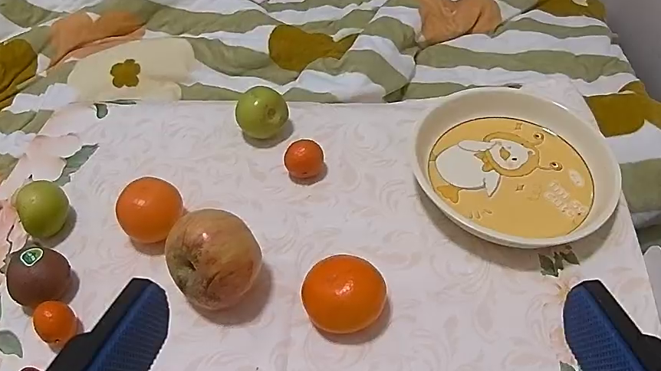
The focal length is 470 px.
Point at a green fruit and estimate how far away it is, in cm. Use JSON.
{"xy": [261, 111], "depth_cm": 45.0}
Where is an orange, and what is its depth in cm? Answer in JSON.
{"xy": [343, 287], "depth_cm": 30.8}
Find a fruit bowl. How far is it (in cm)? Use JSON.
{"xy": [508, 163], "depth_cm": 44.0}
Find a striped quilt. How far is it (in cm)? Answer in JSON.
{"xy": [87, 24], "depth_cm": 92.7}
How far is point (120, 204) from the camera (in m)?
0.358
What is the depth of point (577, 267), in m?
0.360
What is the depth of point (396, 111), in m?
0.508
